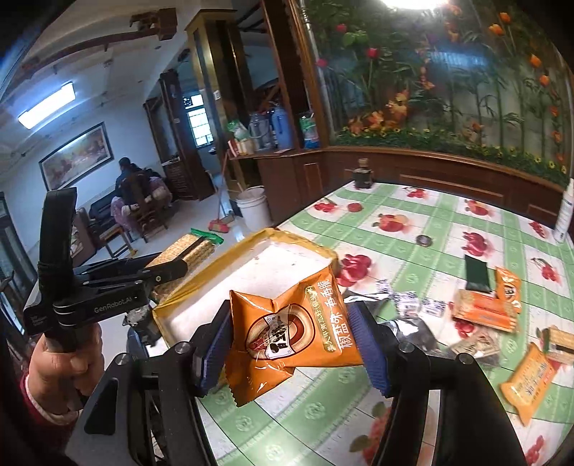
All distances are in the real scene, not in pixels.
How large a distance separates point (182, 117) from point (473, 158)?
12.847 feet

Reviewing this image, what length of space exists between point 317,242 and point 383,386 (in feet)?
1.35

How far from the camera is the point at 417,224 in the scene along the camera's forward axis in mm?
446

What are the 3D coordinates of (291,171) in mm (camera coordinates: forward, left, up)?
(1585, 10, 566)

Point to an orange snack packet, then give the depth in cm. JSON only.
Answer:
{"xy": [287, 330], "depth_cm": 10.8}

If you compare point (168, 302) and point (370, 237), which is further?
point (370, 237)

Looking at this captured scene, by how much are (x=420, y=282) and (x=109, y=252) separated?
3.28m

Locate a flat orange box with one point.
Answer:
(483, 310)

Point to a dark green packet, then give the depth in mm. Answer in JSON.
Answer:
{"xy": [476, 272], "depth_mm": 283}

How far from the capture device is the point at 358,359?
97 mm

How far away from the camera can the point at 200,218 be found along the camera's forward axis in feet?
9.43

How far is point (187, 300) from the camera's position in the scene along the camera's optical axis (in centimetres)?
36.4

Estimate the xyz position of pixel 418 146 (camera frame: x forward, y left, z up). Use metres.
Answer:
(1.057, -0.741, 0.598)

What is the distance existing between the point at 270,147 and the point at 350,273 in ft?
5.33

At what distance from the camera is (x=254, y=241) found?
454mm

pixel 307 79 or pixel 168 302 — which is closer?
pixel 168 302

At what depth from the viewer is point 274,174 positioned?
1.72 m

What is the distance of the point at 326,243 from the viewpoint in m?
0.46

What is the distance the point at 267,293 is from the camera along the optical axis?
1.209ft

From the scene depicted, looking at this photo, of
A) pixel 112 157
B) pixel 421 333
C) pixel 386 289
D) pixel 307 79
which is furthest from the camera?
pixel 112 157
